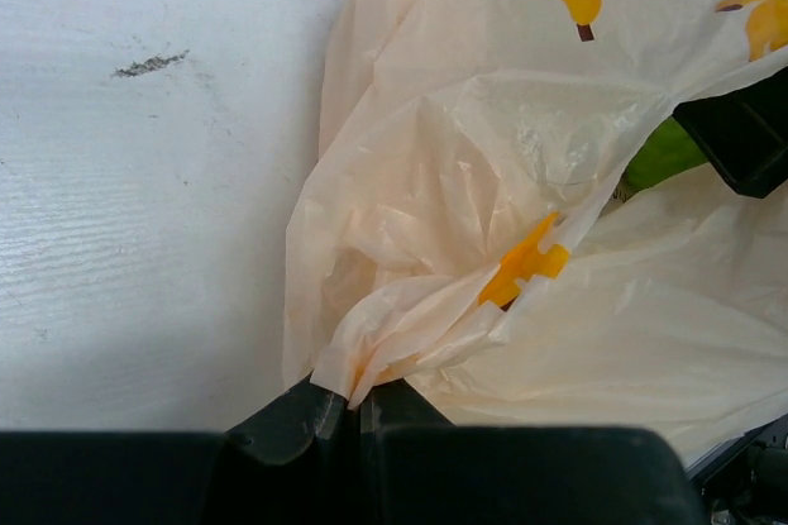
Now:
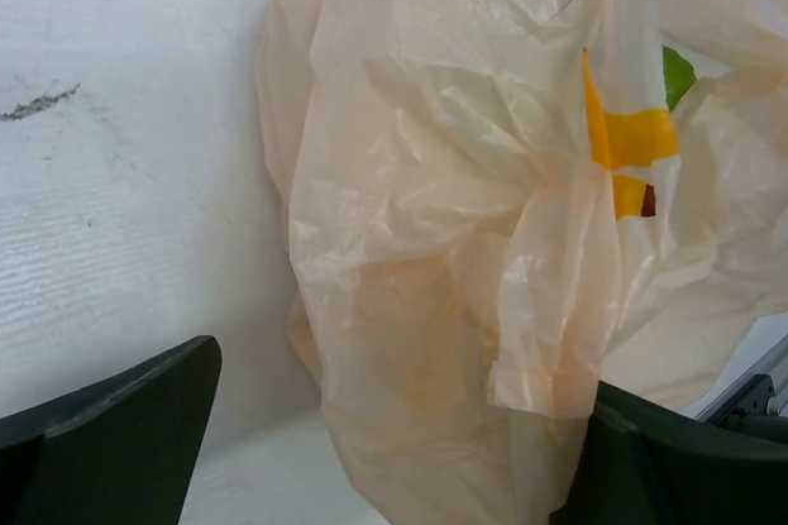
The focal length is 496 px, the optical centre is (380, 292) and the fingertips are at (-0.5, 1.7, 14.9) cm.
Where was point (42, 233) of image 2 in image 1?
[143, 186]
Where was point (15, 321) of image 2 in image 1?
[111, 268]
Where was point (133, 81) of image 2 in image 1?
[236, 52]
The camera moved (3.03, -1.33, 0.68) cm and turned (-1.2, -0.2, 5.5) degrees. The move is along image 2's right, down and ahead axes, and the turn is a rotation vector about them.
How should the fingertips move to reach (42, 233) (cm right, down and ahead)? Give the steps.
Match in image 1: (143, 186)
Lens distortion: small
Without the rotation = (143, 186) rotated by (1.2, 0.2, -5.5) degrees = (135, 199)
Parallax in x = 135 - 42 = 93 px
Pixels from centre = 135 - 380 = -245 px
Depth = (focal length · move right - pixels from centre · move ahead) / parallax = (496 · 3.03 - (-245) · 0.68) / 93 = (1502.88 - (-166.6)) / 93 = 1669.48 / 93 = 18.0 cm
Right of the camera ≈ -12.5 cm
Down from the camera ≈ -2.2 cm
From the fingertips = (right, down, depth) - fingertips = (-12.5, -2.2, 18.0) - (-0.5, 1.7, 14.9) = (-12.0, -3.9, 3.1) cm
Between the fingers? no
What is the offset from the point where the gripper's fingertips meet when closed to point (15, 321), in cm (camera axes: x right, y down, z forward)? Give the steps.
Match in image 1: (111, 268)
Lens distortion: small
Without the rotation = (111, 268) rotated by (1.2, 0.2, -5.5) degrees = (111, 283)
Parallax in x = 111 - 15 = 96 px
Pixels from centre = 111 - 380 = -269 px
Depth = (focal length · move right - pixels from centre · move ahead) / parallax = (496 · 3.03 - (-269) · 0.68) / 96 = (1502.88 - (-182.92)) / 96 = 1685.8 / 96 = 17.6 cm
Right of the camera ≈ -13.2 cm
Down from the camera ≈ 1.1 cm
From the fingertips = (right, down, depth) - fingertips = (-13.2, 1.1, 17.6) - (-0.5, 1.7, 14.9) = (-12.7, -0.6, 2.7) cm
Between the fingers? no
